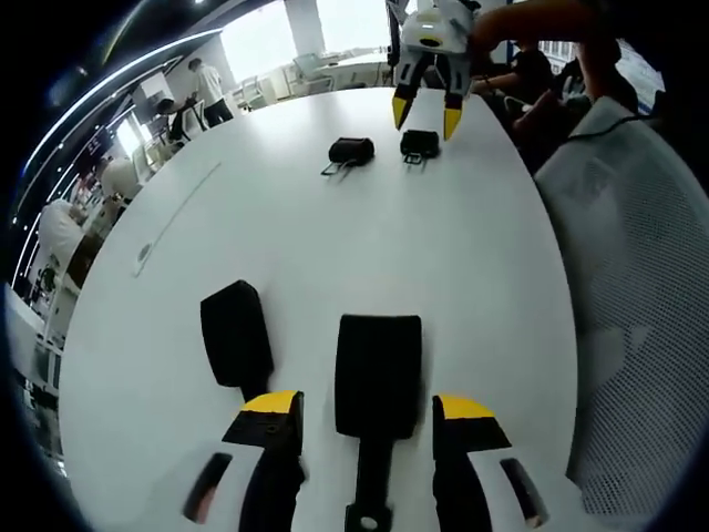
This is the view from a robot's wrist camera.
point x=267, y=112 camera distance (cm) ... 55.0
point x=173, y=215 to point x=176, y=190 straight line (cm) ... 13.4
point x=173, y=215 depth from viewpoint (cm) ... 31.4
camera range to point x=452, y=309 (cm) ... 17.0
